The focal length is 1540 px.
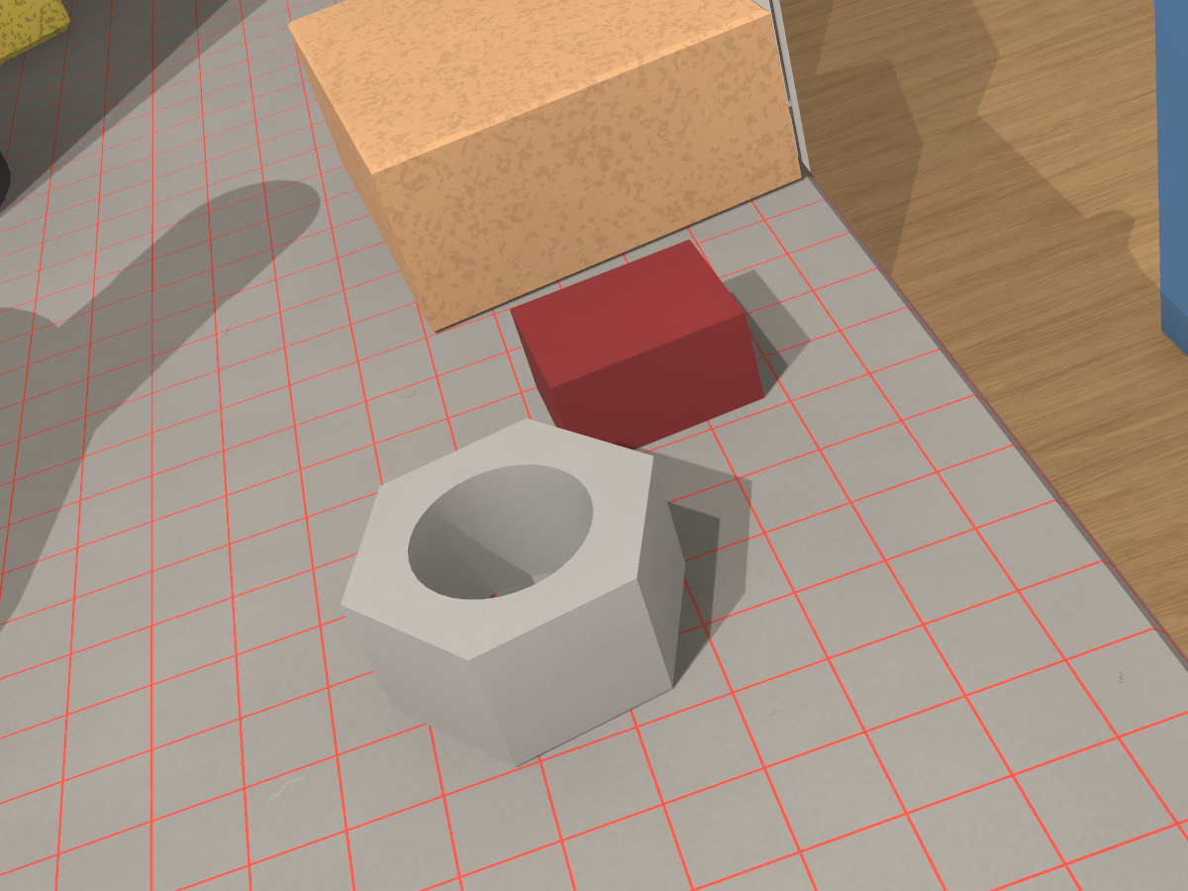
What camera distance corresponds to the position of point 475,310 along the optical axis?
0.273 meters

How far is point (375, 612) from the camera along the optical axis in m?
0.190

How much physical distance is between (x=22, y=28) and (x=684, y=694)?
332 millimetres

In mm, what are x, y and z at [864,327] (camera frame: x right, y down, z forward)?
(43, -19, 244)

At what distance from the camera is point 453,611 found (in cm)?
18.7

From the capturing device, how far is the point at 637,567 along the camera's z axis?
185 mm

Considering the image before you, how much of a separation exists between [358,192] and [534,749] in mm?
160

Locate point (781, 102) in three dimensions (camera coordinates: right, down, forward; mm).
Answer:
(33, -61, 271)

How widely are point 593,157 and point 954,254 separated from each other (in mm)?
1519

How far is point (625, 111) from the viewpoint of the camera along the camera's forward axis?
0.860 feet

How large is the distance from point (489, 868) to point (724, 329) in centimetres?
8.7

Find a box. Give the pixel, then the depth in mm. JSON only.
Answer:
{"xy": [544, 131], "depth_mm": 259}

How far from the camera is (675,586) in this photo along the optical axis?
0.671 ft

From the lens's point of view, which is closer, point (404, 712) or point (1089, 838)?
point (1089, 838)

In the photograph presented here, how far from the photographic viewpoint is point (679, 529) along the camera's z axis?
219mm

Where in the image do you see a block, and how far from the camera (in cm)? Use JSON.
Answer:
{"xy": [641, 349], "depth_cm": 22.6}

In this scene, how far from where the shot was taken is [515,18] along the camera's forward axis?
285mm

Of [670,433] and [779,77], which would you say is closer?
[670,433]

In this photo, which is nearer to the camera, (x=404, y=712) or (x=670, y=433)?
(x=404, y=712)
